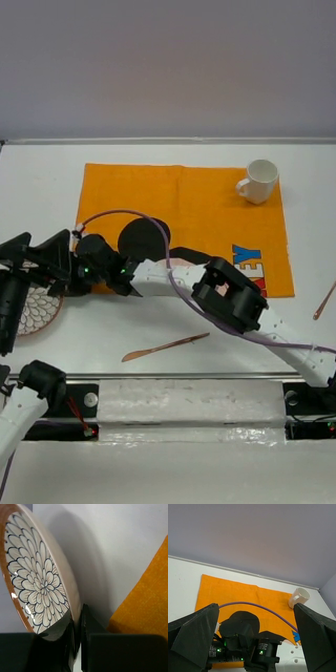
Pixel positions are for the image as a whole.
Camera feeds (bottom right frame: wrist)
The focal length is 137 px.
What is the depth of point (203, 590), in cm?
58.6
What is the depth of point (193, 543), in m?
0.661
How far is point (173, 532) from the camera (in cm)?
60.6
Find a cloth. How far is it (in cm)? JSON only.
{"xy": [236, 595], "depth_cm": 64.7}
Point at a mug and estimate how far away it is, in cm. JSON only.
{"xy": [300, 597], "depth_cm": 68.9}
